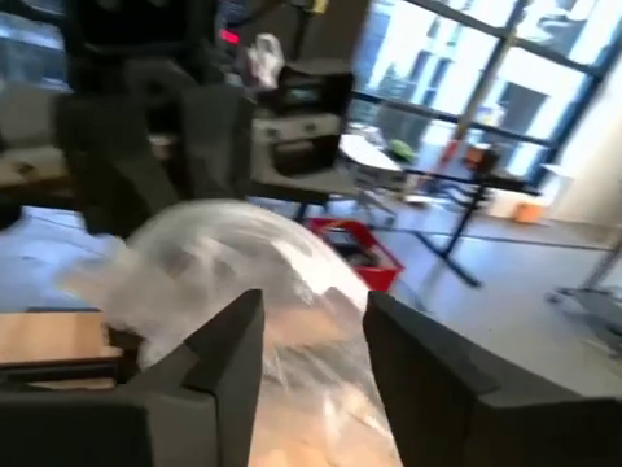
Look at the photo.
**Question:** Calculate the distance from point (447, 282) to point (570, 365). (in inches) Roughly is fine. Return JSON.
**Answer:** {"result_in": 34}

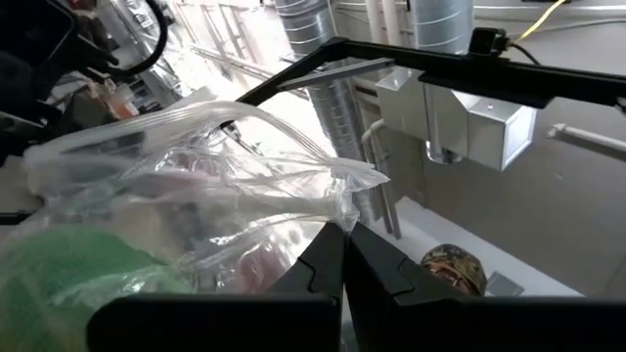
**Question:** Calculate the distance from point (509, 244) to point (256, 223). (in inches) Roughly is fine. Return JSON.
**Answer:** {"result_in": 119}

